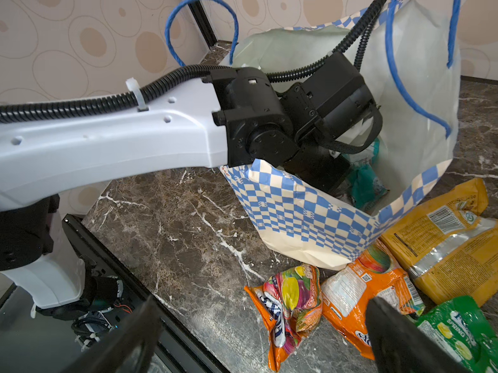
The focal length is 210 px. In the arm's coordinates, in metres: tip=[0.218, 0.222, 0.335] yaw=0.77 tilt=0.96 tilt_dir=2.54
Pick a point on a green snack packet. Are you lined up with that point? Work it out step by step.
Green snack packet: at (456, 324)
Going straight down, the gripper lands at: (311, 307)
Offset right in the picture ≈ 0.186 m
Offset up in the picture ≈ -0.018 m
Picture right, in the arm's axes = (cos(yaw), sin(yaw)) = (cos(0.77), sin(0.77)) = (0.718, 0.696)
Picture up, in the arm's axes = (-sin(yaw), cos(yaw)) = (-0.696, 0.718)
Move = offset right × picture right + offset up × picture up = 0.186 × (0.718, 0.696) + (-0.018) × (-0.696, 0.718) = (0.146, 0.117) m
Target = tip + move = (0.218, 0.222) + (0.146, 0.117) = (0.364, 0.339) m
Length of the move = √(0.146² + 0.117²) = 0.187 m
Lined up (within 0.02 m)? 0.187 ≥ 0.02, so no
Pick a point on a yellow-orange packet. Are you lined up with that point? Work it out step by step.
Yellow-orange packet: at (460, 253)
Going straight down, the gripper lands at: (311, 307)
Offset right in the picture ≈ 0.226 m
Offset up in the picture ≈ 0.069 m
Picture right, in the arm's axes = (cos(yaw), sin(yaw)) = (cos(0.77), sin(0.77)) = (0.718, 0.696)
Picture up, in the arm's axes = (-sin(yaw), cos(yaw)) = (-0.696, 0.718)
Move = offset right × picture right + offset up × picture up = 0.226 × (0.718, 0.696) + 0.069 × (-0.696, 0.718) = (0.114, 0.207) m
Target = tip + move = (0.218, 0.222) + (0.114, 0.207) = (0.332, 0.429) m
Length of the move = √(0.114² + 0.207²) = 0.236 m
Lined up (within 0.02 m)? 0.236 ≥ 0.02, so no
